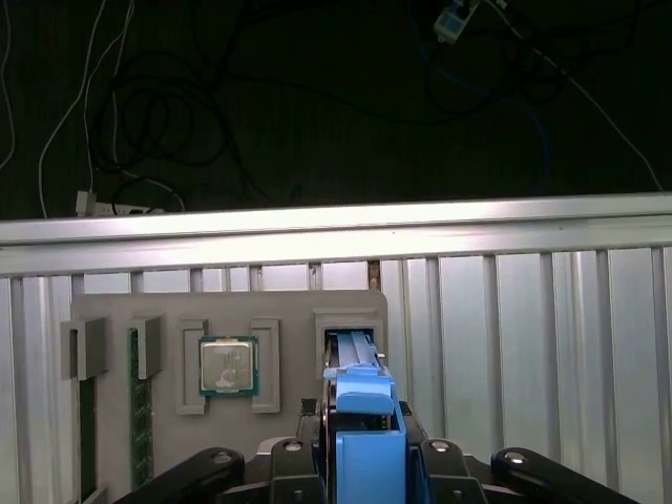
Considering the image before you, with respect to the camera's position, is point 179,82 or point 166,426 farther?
point 179,82

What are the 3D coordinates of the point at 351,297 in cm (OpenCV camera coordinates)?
(1.0, 2.6, 27.4)

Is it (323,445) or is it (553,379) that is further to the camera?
(553,379)

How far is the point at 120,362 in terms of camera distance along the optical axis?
0.266 meters

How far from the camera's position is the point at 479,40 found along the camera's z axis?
3.705 ft

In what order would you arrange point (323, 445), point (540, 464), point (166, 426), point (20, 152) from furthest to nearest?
point (20, 152) > point (166, 426) > point (323, 445) > point (540, 464)

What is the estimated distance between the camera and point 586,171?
3.754 feet

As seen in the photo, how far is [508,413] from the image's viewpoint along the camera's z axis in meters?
0.285

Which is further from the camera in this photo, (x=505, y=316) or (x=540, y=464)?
(x=505, y=316)

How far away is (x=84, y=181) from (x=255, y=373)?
109.1cm

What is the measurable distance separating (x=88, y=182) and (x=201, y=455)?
1215 mm

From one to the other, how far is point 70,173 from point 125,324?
3.466ft

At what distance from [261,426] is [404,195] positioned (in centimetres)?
93.1

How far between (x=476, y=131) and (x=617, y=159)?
0.410 meters

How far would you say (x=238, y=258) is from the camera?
28.1cm

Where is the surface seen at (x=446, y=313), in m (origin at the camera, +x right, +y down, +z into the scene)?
(0.076, 0.038, 0.285)

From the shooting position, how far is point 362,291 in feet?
0.907

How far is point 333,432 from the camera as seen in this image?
12.7cm

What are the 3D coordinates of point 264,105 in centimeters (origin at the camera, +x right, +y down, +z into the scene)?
(-19.4, -40.9, 111.4)

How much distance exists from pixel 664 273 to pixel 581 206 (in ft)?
0.254

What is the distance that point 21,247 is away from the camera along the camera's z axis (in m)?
0.276

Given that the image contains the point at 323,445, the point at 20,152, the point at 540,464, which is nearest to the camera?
the point at 540,464

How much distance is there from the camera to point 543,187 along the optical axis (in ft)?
3.741
